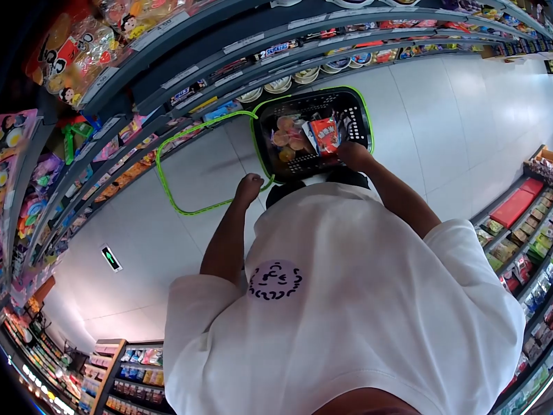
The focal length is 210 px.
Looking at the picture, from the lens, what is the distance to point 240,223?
52.4 cm

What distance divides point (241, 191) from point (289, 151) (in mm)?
629

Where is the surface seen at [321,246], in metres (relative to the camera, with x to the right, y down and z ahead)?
(0.063, 0.056, 0.295)

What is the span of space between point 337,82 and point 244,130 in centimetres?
64.3

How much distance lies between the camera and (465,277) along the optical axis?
0.507 feet

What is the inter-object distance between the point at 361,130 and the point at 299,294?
906mm

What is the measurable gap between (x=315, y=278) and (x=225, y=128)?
113.4 cm

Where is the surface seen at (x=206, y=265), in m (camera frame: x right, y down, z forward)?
(-0.143, 0.117, 0.405)

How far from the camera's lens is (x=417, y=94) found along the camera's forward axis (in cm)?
108.0

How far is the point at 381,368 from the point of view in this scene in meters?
0.126

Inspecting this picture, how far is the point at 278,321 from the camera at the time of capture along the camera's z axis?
0.204 meters

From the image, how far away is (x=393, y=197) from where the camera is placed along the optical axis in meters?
0.394

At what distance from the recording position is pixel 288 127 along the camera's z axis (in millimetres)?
1066

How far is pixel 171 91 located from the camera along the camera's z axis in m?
0.444

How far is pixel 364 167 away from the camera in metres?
0.484

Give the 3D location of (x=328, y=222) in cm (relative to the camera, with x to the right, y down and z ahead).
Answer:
(8.5, 2.5, 34.2)

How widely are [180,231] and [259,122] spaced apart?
0.991 metres
